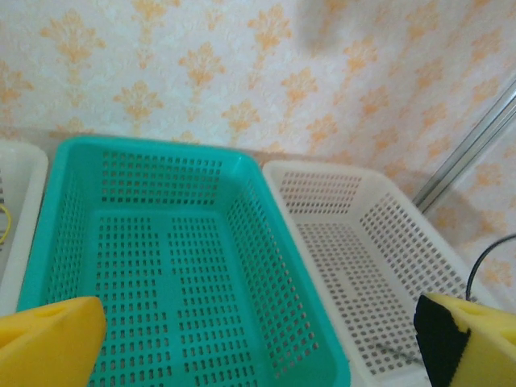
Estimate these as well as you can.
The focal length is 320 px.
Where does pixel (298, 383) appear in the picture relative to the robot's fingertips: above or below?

below

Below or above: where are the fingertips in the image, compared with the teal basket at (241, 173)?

below

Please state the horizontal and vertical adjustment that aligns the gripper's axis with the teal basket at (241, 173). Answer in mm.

26 mm left; 111 mm down

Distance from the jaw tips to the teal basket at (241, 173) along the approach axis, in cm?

38.0 cm

